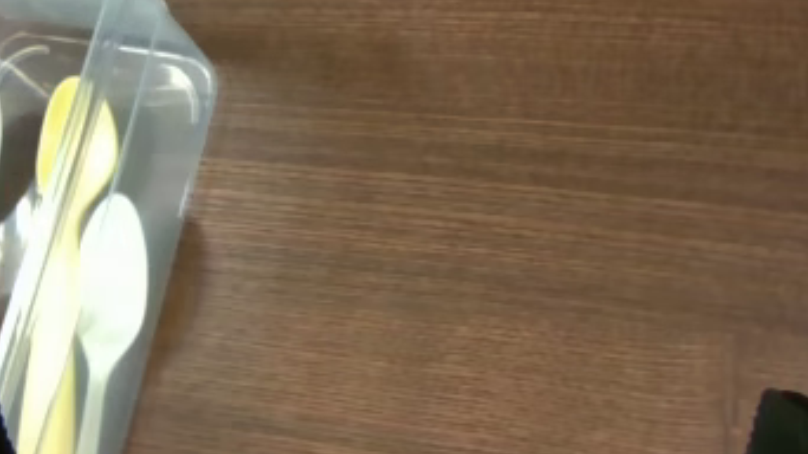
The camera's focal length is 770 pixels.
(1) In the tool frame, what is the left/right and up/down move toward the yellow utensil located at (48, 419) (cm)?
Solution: Go 11.8 centimeters left and 13.3 centimeters down.
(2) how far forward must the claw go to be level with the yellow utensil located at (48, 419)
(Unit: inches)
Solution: I'd say 5.3 inches.
